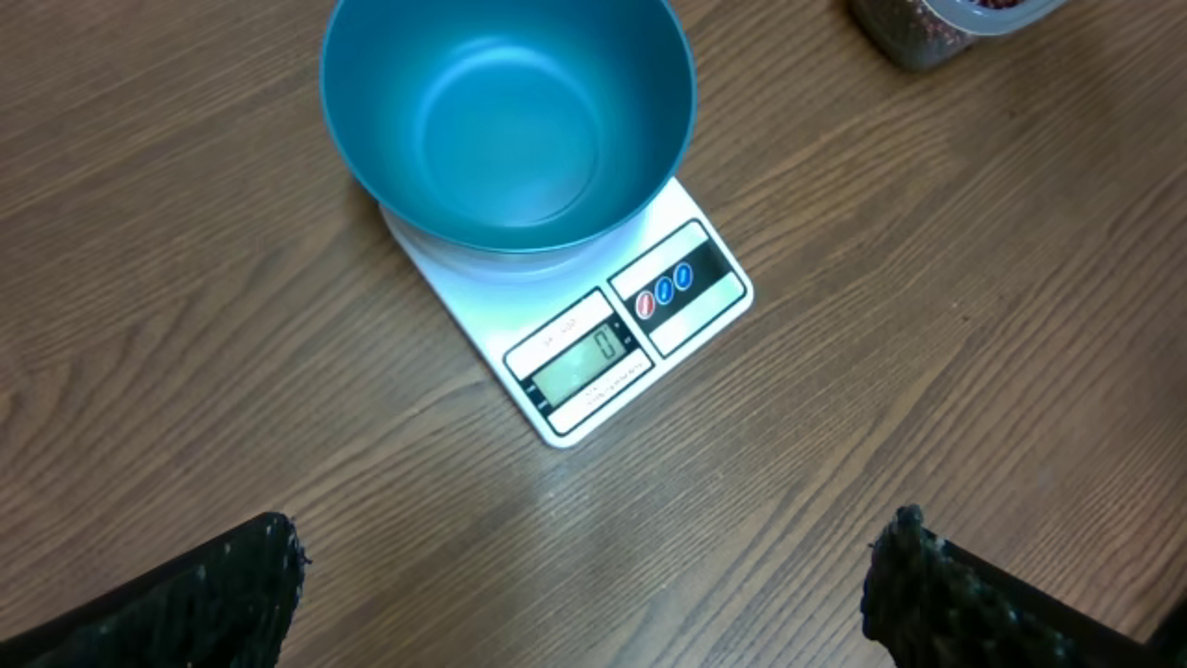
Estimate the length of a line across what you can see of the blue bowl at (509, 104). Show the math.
Real span ≈ 15.8 cm
Edges: (329, 126), (692, 126)
Span in the image = 692 - 329 = 363 px
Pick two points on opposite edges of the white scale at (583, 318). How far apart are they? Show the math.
Real span ≈ 14.9 cm
Edges: (469, 336), (677, 184)
Span in the image = √((677 - 469)² + (336 - 184)²) = 258 px
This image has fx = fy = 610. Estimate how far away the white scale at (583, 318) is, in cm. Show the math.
Depth = focal length · real span / span in the image = 610 · 14.9 / 258 = 35.2 cm
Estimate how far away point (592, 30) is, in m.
0.316
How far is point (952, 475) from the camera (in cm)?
36.6
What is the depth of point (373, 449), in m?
0.323
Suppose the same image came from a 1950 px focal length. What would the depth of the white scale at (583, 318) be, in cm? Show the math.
Depth = focal length · real span / span in the image = 1950 · 14.9 / 258 = 112.6 cm
